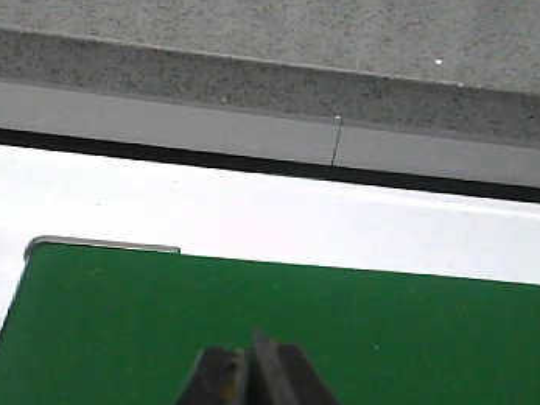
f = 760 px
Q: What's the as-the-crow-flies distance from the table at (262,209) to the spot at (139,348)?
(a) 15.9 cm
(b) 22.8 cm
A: b
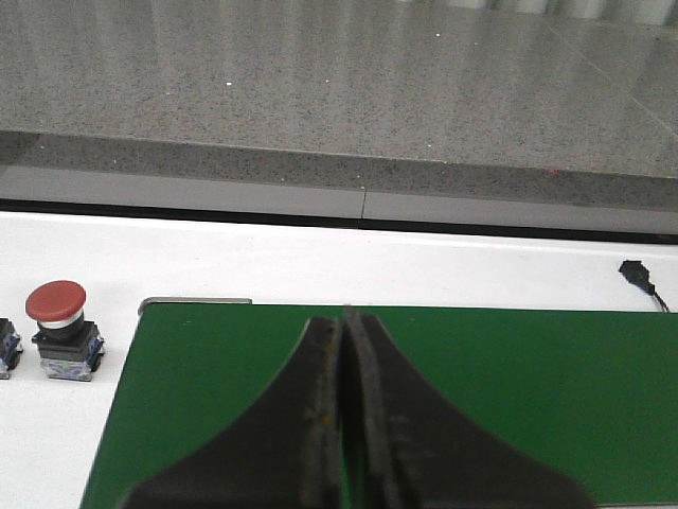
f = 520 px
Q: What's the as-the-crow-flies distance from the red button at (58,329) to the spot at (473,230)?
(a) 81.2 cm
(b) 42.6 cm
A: b
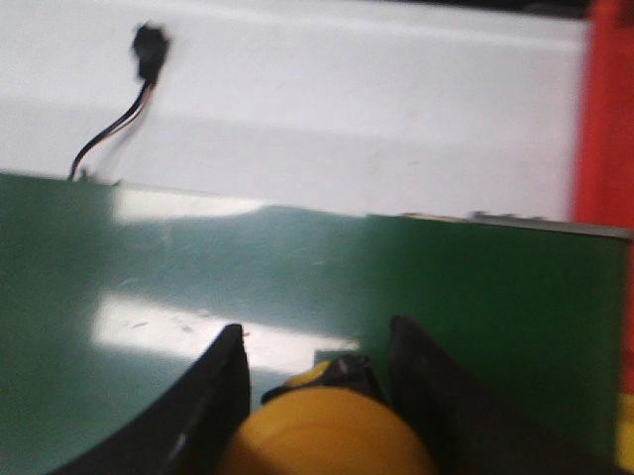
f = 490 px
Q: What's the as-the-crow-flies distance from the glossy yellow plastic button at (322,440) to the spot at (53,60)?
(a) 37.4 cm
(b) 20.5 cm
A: a
